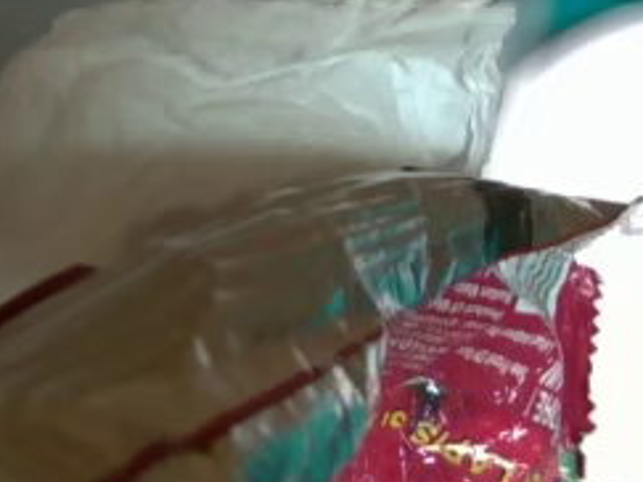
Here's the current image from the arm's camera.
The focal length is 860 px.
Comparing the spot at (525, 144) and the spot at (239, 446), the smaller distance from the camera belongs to the spot at (239, 446).
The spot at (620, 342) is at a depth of 317 mm.
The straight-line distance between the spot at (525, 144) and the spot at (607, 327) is 74 mm.
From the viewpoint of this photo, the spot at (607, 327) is 314 mm away.
